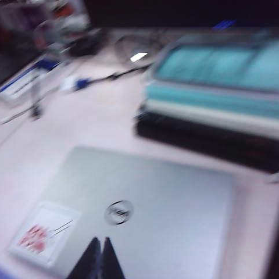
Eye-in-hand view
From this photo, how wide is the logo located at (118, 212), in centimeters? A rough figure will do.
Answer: 5
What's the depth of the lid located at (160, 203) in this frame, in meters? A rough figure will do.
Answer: 0.42
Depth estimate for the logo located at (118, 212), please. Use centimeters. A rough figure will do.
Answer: 43
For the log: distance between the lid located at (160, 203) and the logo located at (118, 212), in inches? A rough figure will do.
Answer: 3
